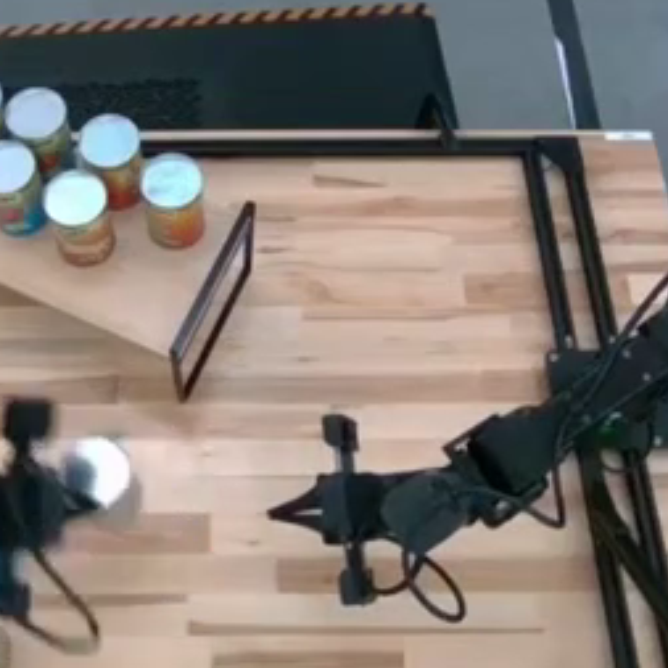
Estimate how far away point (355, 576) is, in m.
0.79
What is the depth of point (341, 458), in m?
0.85
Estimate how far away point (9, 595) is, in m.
0.69
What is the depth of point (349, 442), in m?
0.84
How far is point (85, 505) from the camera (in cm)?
76.7
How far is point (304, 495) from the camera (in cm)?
84.8
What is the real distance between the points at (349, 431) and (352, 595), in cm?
15.4
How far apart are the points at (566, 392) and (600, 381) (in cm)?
3.1
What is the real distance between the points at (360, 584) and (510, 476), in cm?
17.2
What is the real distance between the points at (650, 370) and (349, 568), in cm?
32.0
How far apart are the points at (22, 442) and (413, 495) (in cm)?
33.4
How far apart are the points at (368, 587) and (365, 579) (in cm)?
0.9
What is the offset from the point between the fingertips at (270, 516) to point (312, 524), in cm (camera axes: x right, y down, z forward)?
3.9, -0.3, -3.8
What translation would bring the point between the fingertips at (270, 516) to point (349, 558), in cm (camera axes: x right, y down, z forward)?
7.1, 2.1, -6.7
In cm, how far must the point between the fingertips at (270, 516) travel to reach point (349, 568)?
11.1
